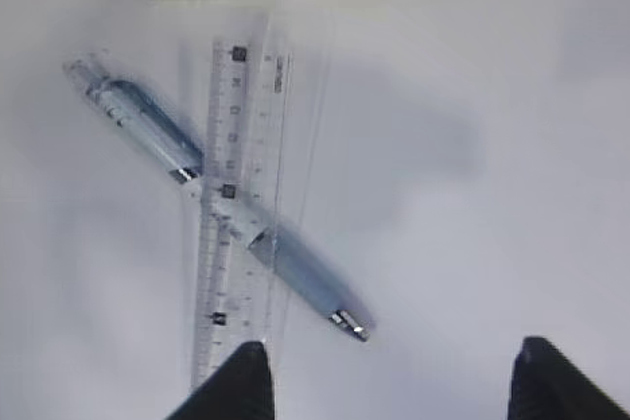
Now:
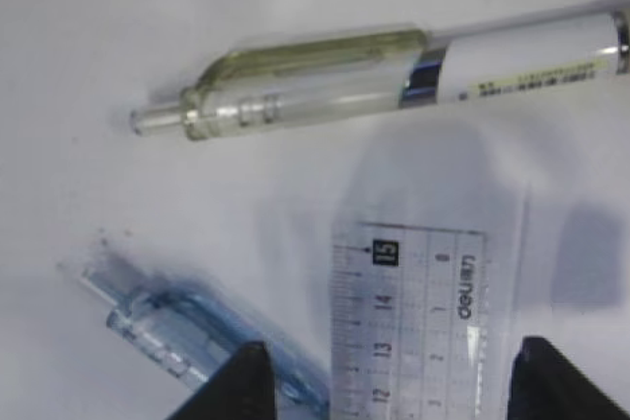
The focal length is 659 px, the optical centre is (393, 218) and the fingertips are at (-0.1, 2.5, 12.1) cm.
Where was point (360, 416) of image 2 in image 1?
[220, 150]
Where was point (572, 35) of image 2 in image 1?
out of view
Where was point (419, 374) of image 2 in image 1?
[253, 124]
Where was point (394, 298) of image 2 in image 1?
[242, 79]
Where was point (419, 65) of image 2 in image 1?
out of view
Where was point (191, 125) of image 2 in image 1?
out of view
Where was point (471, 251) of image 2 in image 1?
[282, 55]
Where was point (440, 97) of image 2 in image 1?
out of view
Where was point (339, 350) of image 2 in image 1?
[212, 111]
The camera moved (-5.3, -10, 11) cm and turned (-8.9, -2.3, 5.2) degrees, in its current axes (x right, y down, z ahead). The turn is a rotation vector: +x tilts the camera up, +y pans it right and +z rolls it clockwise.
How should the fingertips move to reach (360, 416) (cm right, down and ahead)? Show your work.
Same point in image 1: (220, 150)
Lens distortion: small
Without the rotation = (220, 150) rotated by (8.9, 2.3, -5.2) degrees = (234, 61)
Shift in y = 61 - 416 = -355 px
Pixels from centre = 61 - 218 = -157 px
Depth = (focal length × move down - pixels from centre × move ahead) / shift = (659 × (-10) - (-157) × 11) / (-355) = (-6590 - (-1727)) / (-355) = -4863 / (-355) = 13.7 cm
Right of the camera = (x - centre x) × depth / focal length = (360 - 393) × 13.7 / 659 = -0.7 cm
Down from the camera = (y - centre y) × depth / focal length = (416 - 218) × 13.7 / 659 = 4.1 cm
Offset = (right, down, depth) - fingertips = (-0.7, 4.1, 13.7) - (-0.1, 2.5, 12.1) = (-0.6, 1.6, 1.6) cm
Is that point where the fingertips would close? no
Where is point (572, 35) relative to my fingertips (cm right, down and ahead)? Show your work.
Same point in image 1: out of view, so can't triangulate
Depth by eye ≈ 12.1 cm
Right of the camera = (x - centre x) × depth / focal length = (572 - 393) × 12.1 / 659 = 3.3 cm
Down from the camera = (y - centre y) × depth / focal length = (35 - 218) × 12.1 / 659 = -3.4 cm
Offset = (right, down, depth) - fingertips = (3.3, -3.4, 12.1) - (-0.1, 2.5, 12.1) = (3.4, -5.9, 0.0) cm
Is that point where the fingertips would close? no
